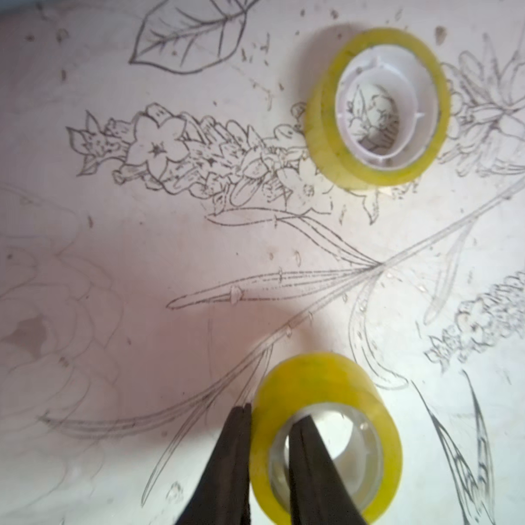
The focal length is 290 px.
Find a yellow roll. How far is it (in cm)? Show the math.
Pixel: (345, 168)
Opposite edges: (324, 75), (437, 153)
Size in pixels = √((437 − 324)² + (153 − 75)²) = 137 px
Physical size ≈ 4.4 cm
Depth = focal length × physical size / size in pixels = 290 × 4.4 / 137 = 9.3 cm
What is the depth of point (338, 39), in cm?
10.4
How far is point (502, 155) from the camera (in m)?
0.121
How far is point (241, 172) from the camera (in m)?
0.103
